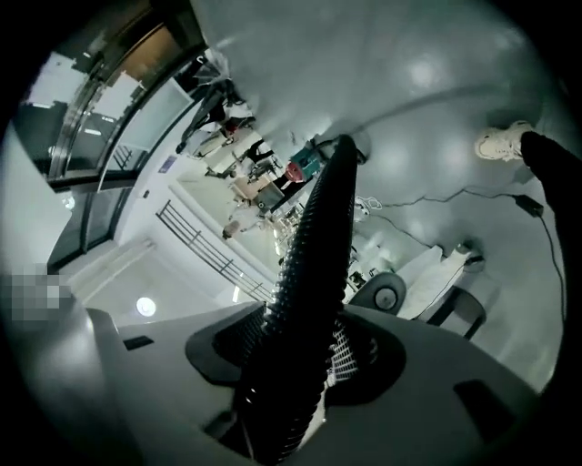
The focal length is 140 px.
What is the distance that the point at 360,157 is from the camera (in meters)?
0.889

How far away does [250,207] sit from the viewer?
6.590 feet

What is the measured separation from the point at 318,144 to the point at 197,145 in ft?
7.457

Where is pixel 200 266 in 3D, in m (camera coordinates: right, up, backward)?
(-3.110, -0.999, -3.948)

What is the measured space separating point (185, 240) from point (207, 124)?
3.327 metres

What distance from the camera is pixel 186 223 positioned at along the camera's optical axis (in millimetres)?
3422

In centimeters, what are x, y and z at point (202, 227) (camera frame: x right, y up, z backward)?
(-251.7, 23.7, -331.4)

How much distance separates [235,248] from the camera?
374.6 centimetres

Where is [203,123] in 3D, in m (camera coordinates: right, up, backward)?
(-1.602, 1.961, -1.728)

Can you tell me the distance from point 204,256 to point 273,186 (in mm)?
3489

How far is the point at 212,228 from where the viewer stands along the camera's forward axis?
345.8cm

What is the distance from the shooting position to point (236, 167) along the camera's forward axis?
3506mm

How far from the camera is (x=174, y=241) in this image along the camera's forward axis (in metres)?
3.514

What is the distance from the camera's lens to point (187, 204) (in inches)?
121.70

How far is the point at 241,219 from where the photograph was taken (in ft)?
6.761
